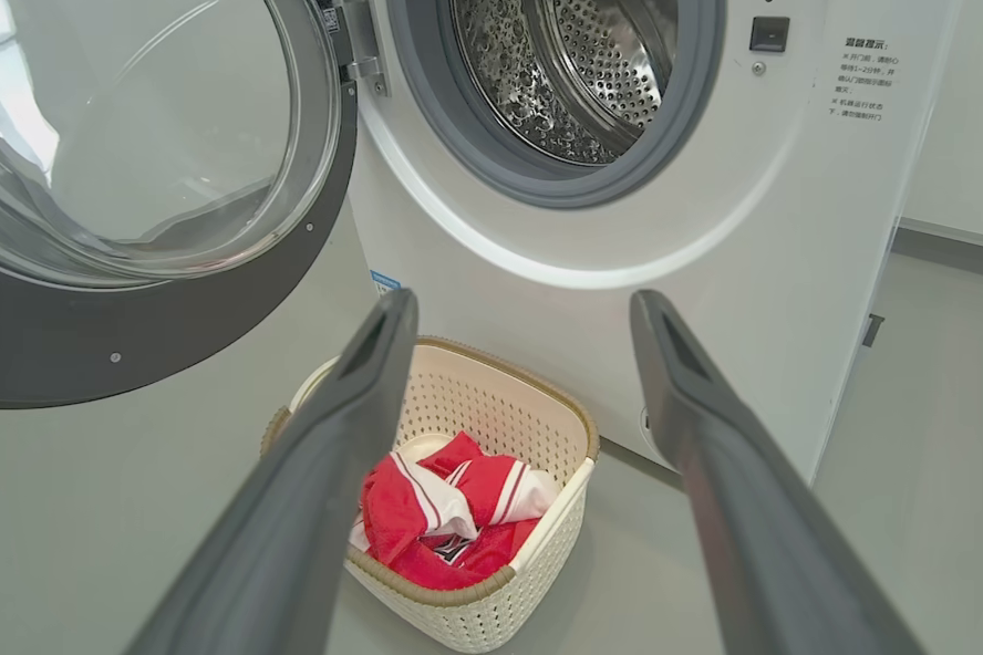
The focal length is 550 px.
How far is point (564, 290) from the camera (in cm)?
52.2
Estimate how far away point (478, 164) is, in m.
0.526
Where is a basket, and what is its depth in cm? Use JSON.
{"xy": [471, 393], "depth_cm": 59.5}
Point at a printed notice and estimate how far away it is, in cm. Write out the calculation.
Location: (869, 70)
Edge pixels: (838, 73), (893, 86)
Size in the image = √((893 - 838)² + (86 - 73)²) = 57 px
True size ≈ 3.0 cm
Depth = focal length · true size / size in the image = 550 · 3.0 / 57 = 28.9 cm
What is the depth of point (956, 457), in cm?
58.6
